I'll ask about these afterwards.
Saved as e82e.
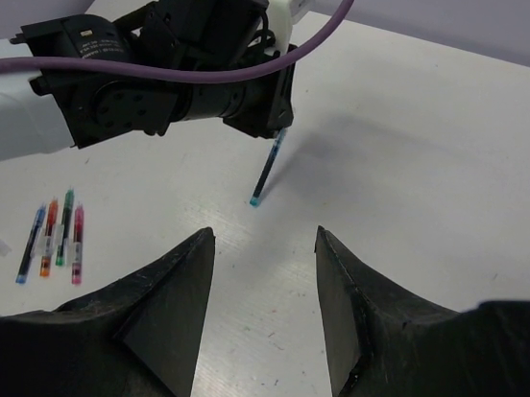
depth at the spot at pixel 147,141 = 59 cm
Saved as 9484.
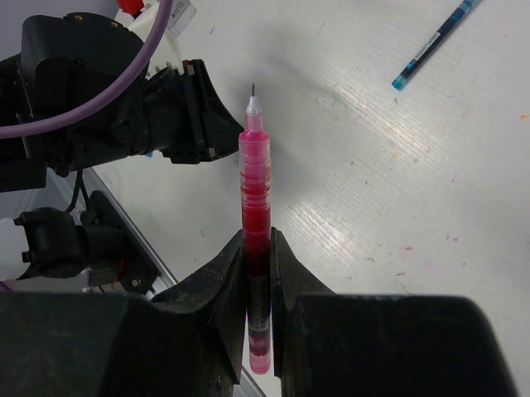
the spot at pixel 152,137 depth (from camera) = 29 cm
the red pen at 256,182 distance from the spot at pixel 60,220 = 43 cm
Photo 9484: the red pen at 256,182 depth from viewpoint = 10 cm
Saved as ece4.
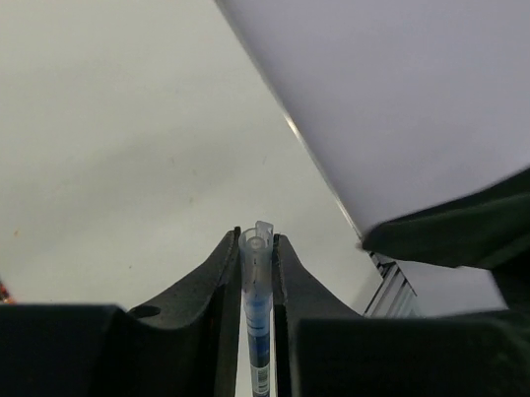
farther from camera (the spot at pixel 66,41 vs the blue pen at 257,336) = The spot at pixel 66,41
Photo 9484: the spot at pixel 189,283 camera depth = 9 cm
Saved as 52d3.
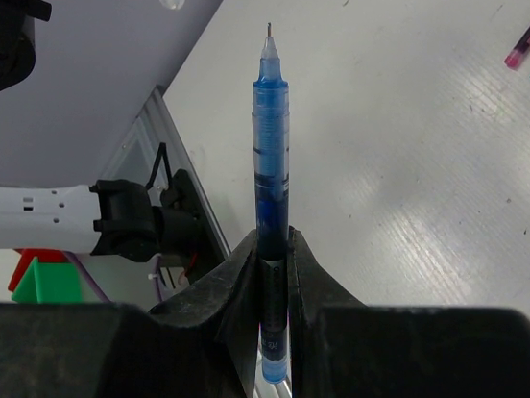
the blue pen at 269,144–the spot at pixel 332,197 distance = 31 cm
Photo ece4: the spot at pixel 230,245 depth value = 13 cm
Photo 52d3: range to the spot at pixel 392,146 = 35 cm
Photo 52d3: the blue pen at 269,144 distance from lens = 10 cm
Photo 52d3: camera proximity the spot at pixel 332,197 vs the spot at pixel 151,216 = The spot at pixel 332,197
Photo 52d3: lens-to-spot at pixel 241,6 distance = 55 cm
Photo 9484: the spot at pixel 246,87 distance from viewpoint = 42 cm
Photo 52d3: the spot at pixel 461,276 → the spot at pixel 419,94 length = 17 cm
